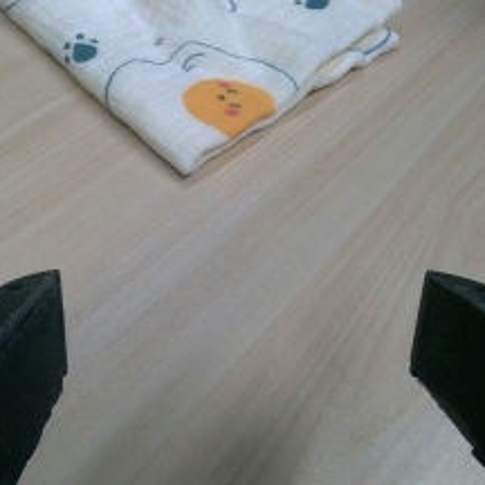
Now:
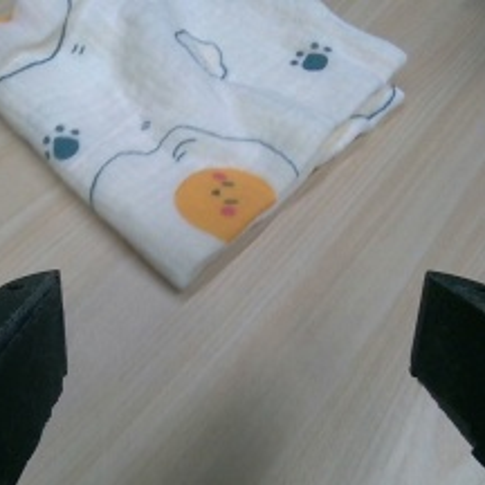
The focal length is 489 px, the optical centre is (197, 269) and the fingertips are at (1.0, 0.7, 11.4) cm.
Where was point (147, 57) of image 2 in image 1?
out of view
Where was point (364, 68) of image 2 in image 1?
[362, 8]
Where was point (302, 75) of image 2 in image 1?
[304, 12]
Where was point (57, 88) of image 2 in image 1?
[78, 5]
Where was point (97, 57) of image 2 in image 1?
out of view
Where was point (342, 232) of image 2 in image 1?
[336, 143]
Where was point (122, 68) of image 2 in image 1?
out of view
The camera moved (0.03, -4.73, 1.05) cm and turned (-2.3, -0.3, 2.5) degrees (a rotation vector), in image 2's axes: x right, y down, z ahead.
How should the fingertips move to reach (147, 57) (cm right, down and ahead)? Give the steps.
In image 1: out of view, so can't triangulate
Estimated depth ~ 20.0 cm
Right of the camera = (x - centre x) * depth / focal length = (147 - 197) * 20.0 / 489 = -2.0 cm
Down from the camera = (y - centre y) * depth / focal length = (57 - 269) * 20.0 / 489 = -8.7 cm
From the fingertips = (right, down, depth) - fingertips = (-2.0, -8.7, 20.0) - (1.0, 0.7, 11.4) = (-3.0, -9.4, 8.6) cm
Would the fingertips close on that exact spot? no
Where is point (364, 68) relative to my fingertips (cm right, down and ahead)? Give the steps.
In image 1: (362, 8)
Lens distortion: small
Corrected for the turn = (362, 8) rotated by (2.3, 0.3, -2.5) degrees = (356, -26)
Parallax in y = -26 - 68 = -94 px
Pixels from centre = -26 - 269 = -295 px
Depth = (focal length * move down - pixels from centre * move ahead) / parallax = (489 * (-4.73) - (-295) * 1.05) / (-94) = (-2312.97 - (-309.75)) / (-94) = -2003.22 / (-94) = 21.3 cm
Right of the camera = (x - centre x) * depth / focal length = (364 - 197) * 21.3 / 489 = 7.3 cm
Down from the camera = (y - centre y) * depth / focal length = (68 - 269) * 21.3 / 489 = -8.8 cm
From the fingertips = (right, down, depth) - fingertips = (7.3, -8.8, 21.3) - (1.0, 0.7, 11.4) = (6.3, -9.5, 9.9) cm
Would the fingertips close on that exact spot? no
